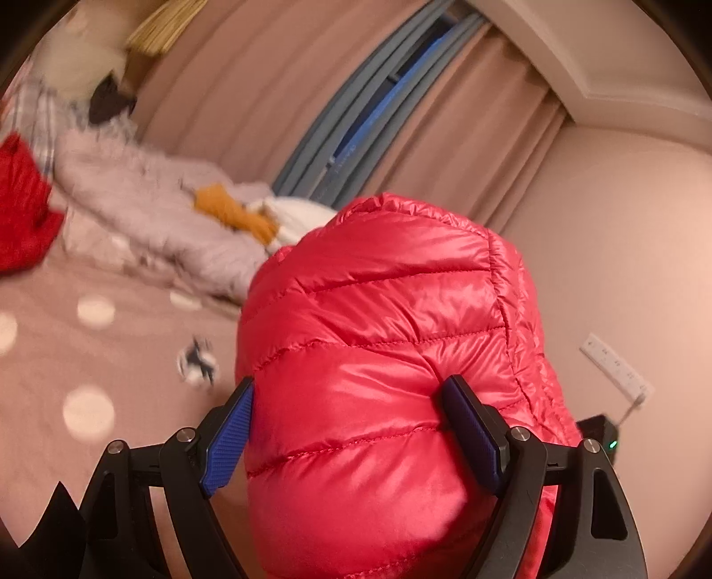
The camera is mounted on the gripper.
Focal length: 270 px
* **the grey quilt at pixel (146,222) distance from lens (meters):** 0.470
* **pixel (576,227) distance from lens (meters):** 1.039
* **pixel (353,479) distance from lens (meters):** 0.081
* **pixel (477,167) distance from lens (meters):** 1.292
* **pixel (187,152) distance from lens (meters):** 1.005
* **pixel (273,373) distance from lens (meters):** 0.113
